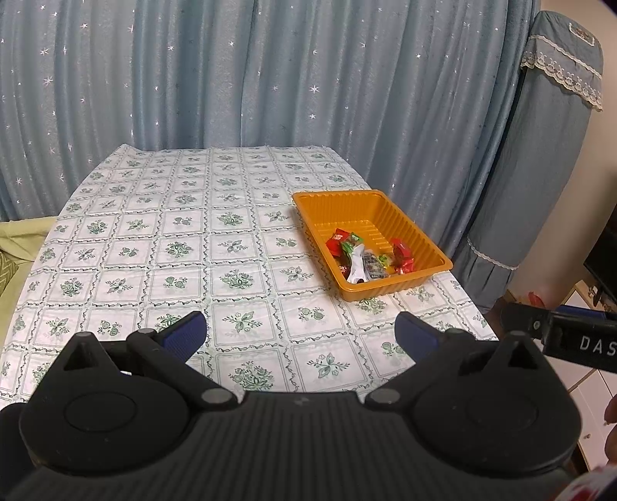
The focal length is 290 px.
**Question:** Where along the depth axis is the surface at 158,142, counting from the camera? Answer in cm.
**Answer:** 89.2

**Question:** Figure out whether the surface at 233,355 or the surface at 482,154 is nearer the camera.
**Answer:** surface at 233,355

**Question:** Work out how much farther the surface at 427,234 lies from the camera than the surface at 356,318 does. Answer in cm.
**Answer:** 110.8

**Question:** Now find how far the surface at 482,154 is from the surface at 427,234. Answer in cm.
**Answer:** 55.5

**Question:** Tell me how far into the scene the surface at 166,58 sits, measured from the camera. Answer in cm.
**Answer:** 72.0

